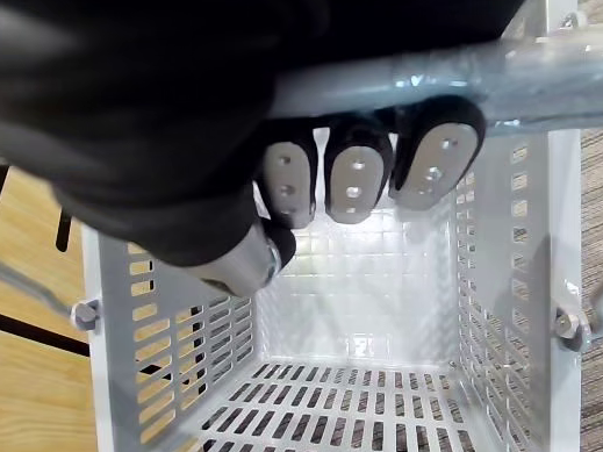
distance from camera to the spot at pixel x=224, y=447 in metres? Just the number.
=> 0.255
Please estimate how far the spot at pixel x=361, y=282 lies from the spot at pixel x=203, y=264. (in metres) Just the number.
=> 0.305
Let me know the depth of the spot at pixel x=365, y=157. (in metres) Just the number.
=> 0.075
